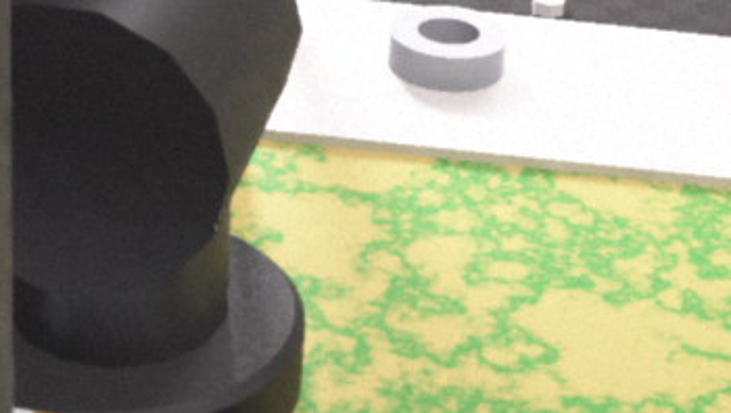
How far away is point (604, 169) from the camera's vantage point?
31.50 inches

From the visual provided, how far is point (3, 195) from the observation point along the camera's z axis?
320 mm

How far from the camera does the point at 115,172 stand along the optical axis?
20.97 inches

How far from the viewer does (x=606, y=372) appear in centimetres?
66.9

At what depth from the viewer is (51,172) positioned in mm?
537

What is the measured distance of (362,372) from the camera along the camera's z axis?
659 millimetres

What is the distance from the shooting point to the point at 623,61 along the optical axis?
894mm

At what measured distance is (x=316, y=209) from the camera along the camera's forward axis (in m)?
0.758
